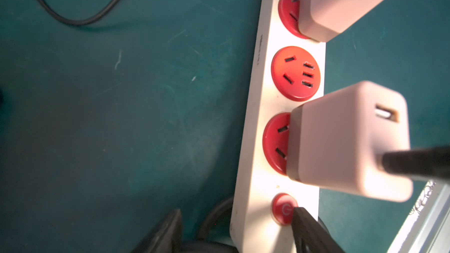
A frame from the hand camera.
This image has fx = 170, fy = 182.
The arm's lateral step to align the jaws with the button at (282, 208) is 0.025 m right.
